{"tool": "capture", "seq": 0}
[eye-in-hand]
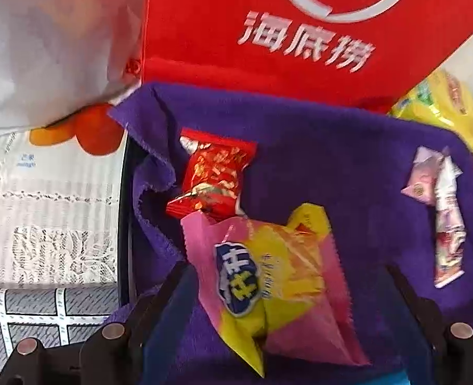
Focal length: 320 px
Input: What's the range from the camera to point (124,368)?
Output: 6.9 cm.
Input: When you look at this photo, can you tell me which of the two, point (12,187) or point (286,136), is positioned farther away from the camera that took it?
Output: Point (286,136).
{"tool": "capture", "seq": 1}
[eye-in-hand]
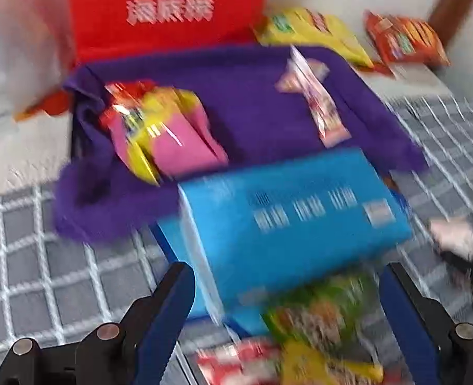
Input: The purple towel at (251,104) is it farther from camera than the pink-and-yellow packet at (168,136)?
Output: Yes.
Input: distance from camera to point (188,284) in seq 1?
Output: 11.0 cm.
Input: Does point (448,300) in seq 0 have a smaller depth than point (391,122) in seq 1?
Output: Yes.
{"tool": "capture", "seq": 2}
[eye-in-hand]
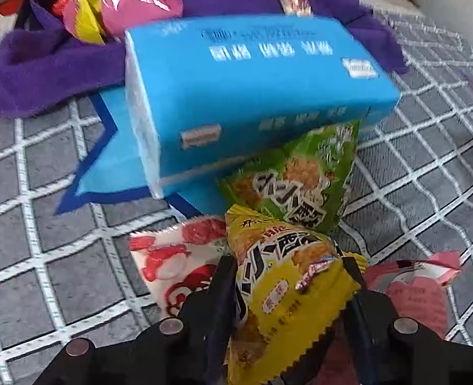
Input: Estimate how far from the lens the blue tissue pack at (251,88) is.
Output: 14.8 cm.
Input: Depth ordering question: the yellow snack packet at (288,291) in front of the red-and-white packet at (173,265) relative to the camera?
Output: Yes.
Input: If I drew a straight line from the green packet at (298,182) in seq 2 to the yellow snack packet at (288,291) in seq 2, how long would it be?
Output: 7.3 cm.
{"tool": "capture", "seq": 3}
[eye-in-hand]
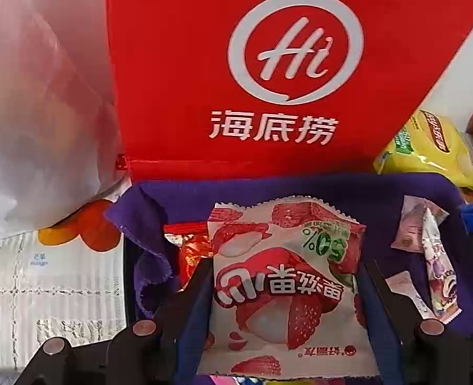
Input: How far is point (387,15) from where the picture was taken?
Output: 15.3 cm.
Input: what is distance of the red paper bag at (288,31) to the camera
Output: 16.5 cm.
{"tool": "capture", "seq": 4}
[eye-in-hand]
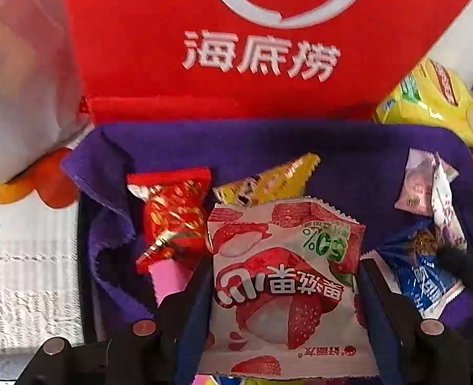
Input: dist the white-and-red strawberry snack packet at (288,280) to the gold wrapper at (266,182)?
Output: 7.6 cm.
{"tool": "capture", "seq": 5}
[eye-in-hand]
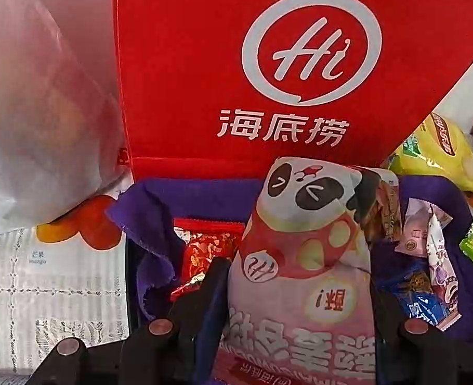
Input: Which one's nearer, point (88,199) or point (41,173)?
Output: Point (41,173).
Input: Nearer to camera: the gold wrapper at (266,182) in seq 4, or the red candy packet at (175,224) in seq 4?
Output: The gold wrapper.
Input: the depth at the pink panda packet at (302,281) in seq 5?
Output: 8.1 cm.
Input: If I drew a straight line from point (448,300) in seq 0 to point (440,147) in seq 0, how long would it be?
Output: 16.0 cm.
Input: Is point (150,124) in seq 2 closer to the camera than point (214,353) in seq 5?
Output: No.
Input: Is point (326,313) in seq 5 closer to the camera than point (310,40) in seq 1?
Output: Yes.
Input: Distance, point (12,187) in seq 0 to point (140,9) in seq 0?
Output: 17.7 cm.
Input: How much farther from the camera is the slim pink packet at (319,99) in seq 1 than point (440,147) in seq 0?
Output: 4.9 cm.
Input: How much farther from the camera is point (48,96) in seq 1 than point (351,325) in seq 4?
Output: 24.8 cm.
